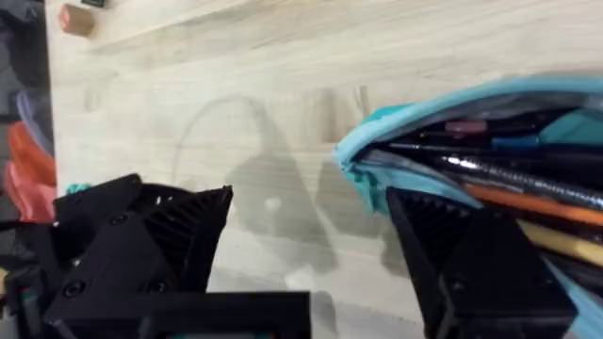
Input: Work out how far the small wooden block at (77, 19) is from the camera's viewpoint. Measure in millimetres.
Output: 493 mm
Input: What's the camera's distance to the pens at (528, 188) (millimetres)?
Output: 187 mm
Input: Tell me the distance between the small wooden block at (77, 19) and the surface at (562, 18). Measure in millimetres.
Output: 572 mm
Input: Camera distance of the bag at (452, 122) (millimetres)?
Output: 220 mm
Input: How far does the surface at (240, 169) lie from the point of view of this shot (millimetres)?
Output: 358 mm
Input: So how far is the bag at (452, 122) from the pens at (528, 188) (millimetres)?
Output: 58 mm
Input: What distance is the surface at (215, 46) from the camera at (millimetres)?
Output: 367 mm
